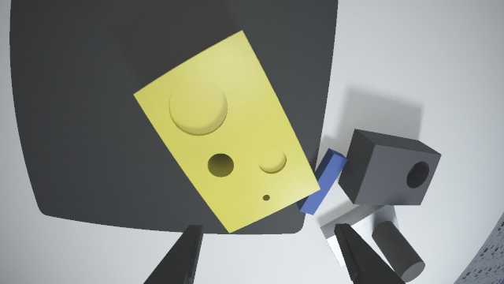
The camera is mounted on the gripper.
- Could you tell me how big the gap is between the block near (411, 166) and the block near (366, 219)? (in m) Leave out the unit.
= 0.005
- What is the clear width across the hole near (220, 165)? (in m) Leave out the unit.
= 0.019
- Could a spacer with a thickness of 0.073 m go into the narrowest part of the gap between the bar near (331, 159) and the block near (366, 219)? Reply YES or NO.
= NO
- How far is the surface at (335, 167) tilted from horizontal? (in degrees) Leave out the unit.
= 0
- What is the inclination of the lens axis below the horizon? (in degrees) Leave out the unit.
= 68
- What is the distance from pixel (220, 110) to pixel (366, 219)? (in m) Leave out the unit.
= 0.192
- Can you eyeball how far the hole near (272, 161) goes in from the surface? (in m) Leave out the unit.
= 0.003
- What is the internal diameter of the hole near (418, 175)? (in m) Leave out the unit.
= 0.029
